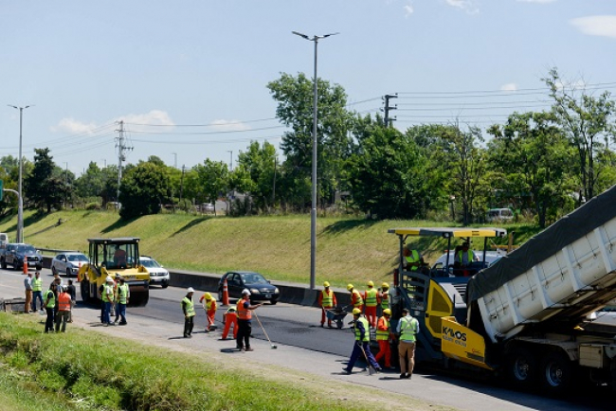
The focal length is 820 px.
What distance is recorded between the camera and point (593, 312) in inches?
638

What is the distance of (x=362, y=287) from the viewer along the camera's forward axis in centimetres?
3753

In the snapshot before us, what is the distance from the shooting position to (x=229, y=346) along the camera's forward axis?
72.4 feet

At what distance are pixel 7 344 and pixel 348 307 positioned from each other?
11.7 m

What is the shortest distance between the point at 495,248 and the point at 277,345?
271 inches

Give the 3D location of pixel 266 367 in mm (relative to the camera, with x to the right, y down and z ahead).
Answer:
(-907, 3575, 17953)

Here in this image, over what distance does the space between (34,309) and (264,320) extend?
8.45 metres

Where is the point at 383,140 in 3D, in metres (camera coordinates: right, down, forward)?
(4.80, -4.13, 51.97)

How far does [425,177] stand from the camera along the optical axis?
168 feet

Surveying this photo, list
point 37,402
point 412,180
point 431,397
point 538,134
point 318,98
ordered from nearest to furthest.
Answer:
point 431,397
point 37,402
point 538,134
point 412,180
point 318,98

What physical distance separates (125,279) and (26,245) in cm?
2616

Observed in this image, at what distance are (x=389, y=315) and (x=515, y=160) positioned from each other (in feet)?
76.4

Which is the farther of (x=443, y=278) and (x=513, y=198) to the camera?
(x=513, y=198)

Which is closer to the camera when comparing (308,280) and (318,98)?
(308,280)

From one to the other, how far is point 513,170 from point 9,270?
1253 inches

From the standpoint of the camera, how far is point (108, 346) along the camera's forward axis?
66.3ft

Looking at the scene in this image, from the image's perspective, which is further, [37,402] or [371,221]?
[371,221]

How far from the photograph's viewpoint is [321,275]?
4512 centimetres

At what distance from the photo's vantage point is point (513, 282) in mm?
15273

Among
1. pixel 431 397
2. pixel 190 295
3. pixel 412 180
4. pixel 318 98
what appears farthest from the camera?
pixel 318 98

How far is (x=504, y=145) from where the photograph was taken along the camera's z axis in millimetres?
40938

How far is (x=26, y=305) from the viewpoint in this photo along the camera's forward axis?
2909 cm

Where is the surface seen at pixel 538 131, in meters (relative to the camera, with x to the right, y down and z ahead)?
(10.99, -3.54, 38.88)
